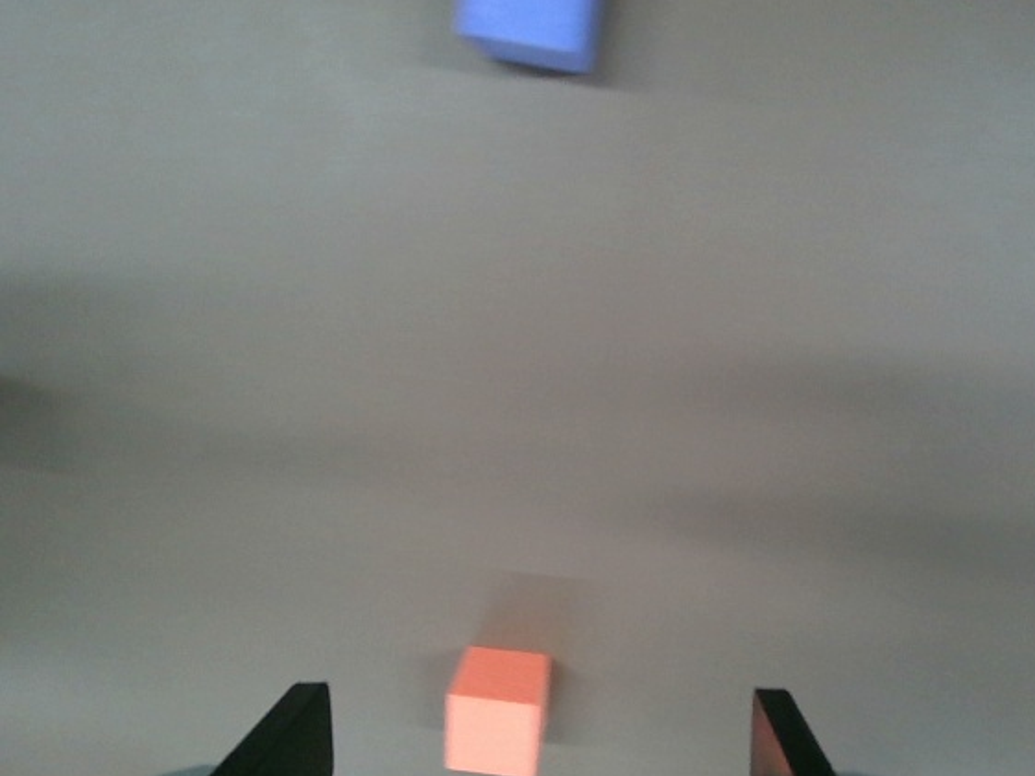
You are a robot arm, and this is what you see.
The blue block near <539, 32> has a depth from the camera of 34.4 centimetres.
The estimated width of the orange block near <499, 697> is 6.6 centimetres.
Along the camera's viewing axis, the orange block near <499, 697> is 48.5 centimetres out.
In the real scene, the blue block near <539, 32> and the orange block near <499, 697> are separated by 40.1 centimetres, point to point.
